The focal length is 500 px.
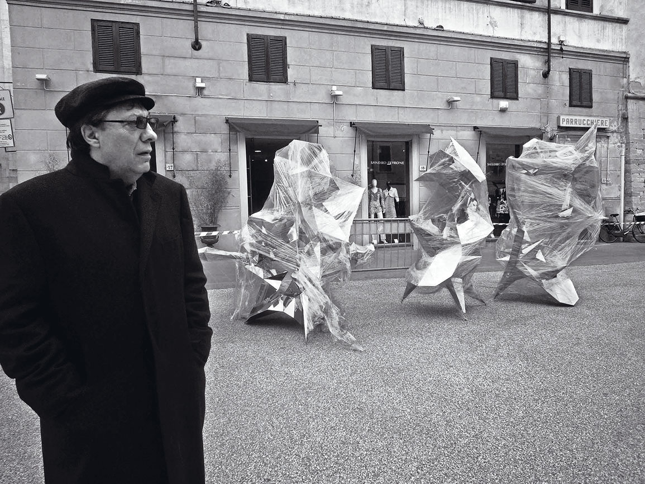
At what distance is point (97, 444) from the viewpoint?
63.0 inches

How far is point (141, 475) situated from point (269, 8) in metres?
13.8

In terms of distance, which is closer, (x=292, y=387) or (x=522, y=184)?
(x=292, y=387)

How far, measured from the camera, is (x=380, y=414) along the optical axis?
3.33 m

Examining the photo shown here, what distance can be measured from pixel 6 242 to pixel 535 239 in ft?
21.8

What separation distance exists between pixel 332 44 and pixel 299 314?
10.6 meters

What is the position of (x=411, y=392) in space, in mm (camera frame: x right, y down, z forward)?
(661, 1109, 3727)

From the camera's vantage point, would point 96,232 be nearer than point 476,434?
Yes

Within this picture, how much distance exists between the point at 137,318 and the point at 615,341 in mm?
4865

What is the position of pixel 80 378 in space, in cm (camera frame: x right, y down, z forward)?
(-77, 43, 159)

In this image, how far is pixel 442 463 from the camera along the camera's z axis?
269cm

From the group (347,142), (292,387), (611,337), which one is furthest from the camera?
(347,142)

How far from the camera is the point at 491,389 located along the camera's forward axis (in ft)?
12.3

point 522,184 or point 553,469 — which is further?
point 522,184

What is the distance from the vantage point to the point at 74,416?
157 centimetres

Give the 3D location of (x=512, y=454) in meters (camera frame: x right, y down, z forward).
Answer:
(1.04, 1.17, 2.77)

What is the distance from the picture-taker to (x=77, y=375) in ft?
5.21

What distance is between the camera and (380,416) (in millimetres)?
3307

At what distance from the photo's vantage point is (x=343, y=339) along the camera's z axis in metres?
5.04

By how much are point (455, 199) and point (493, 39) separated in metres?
11.4

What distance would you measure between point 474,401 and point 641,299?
15.8 ft

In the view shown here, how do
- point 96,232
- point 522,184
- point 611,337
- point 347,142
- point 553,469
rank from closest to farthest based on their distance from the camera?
point 96,232, point 553,469, point 611,337, point 522,184, point 347,142

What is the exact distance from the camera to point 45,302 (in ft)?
5.20
